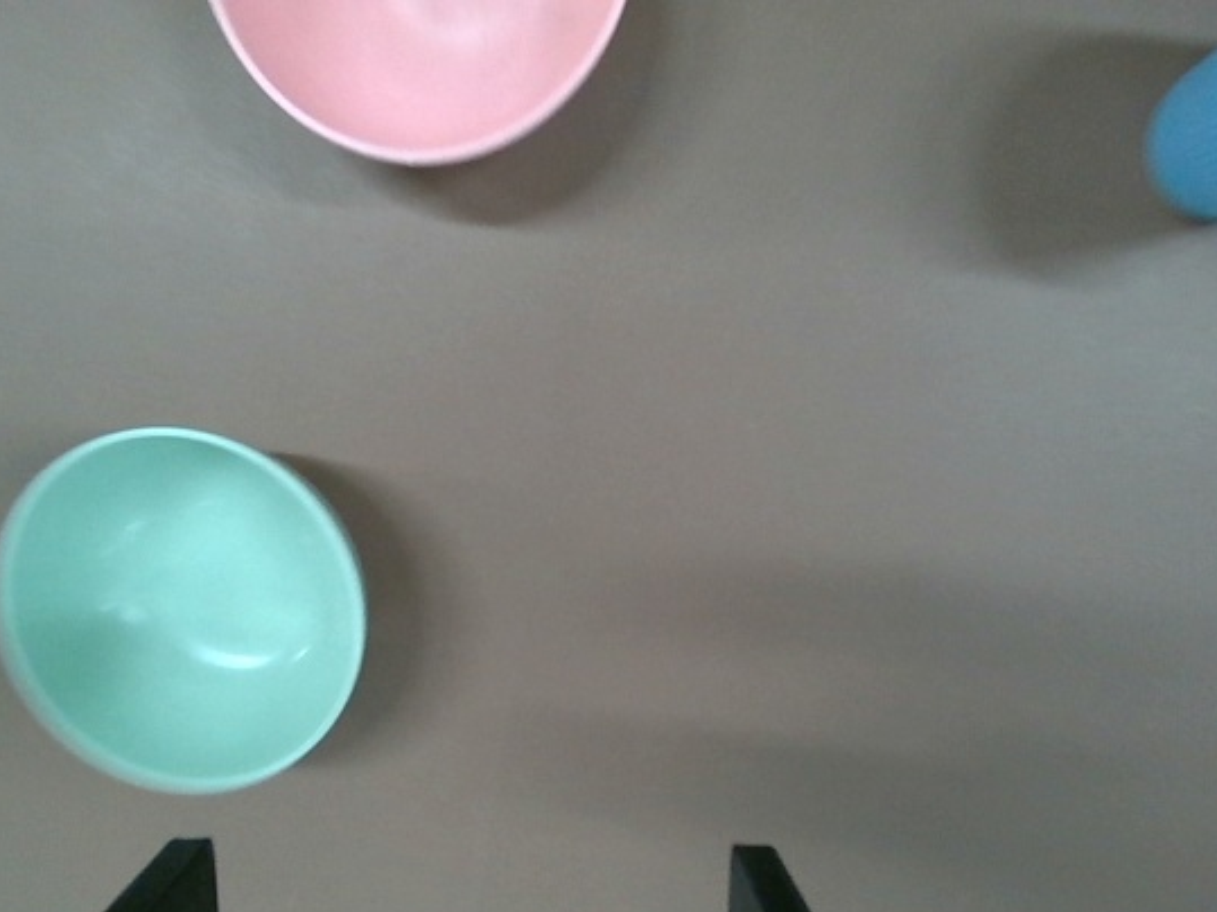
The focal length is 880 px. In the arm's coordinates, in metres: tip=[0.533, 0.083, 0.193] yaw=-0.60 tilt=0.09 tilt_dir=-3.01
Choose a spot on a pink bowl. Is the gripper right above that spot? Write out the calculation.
Pink bowl: at (416, 71)
Going straight down, the gripper lands at: (540, 606)
Error right in the picture ≈ -0.042 m
Error up in the picture ≈ 0.201 m
Picture right, in the arm's axes = (cos(yaw), sin(yaw)) = (cos(-0.60), sin(-0.60)) = (0.825, -0.565)
Picture up, in the arm's axes = (-sin(yaw), cos(yaw)) = (0.565, 0.825)
Move = error right * picture right + error up * picture up = -0.042 * (0.825, -0.565) + 0.201 * (0.565, 0.825) = (0.079, 0.190) m
Goal = tip + move = (0.533, 0.083) + (0.079, 0.190) = (0.612, 0.273) m
Distance to move = sqrt(0.079^2 + 0.190^2) = 0.206 m
Lined up (within 0.02 m)? 0.206 >= 0.02, so no
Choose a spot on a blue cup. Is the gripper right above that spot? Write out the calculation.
Blue cup: at (1211, 125)
Going straight down, the gripper lands at: (540, 606)
Error right in the picture ≈ 0.215 m
Error up in the picture ≈ 0.168 m
Picture right, in the arm's axes = (cos(yaw), sin(yaw)) = (cos(-0.60), sin(-0.60)) = (0.825, -0.565)
Picture up, in the arm's axes = (-sin(yaw), cos(yaw)) = (0.565, 0.825)
Move = error right * picture right + error up * picture up = 0.215 * (0.825, -0.565) + 0.168 * (0.565, 0.825) = (0.272, 0.017) m
Goal = tip + move = (0.533, 0.083) + (0.272, 0.017) = (0.805, 0.100) m
Distance to move = sqrt(0.272^2 + 0.017^2) = 0.273 m
Lined up (within 0.02 m)? 0.273 >= 0.02, so no
